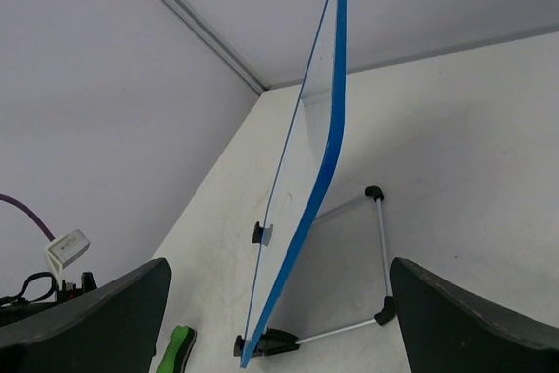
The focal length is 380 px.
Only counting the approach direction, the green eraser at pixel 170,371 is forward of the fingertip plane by 8.0 cm.
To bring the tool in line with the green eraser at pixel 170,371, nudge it left.
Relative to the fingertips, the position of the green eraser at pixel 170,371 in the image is lower.
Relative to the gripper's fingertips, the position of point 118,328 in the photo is lower.
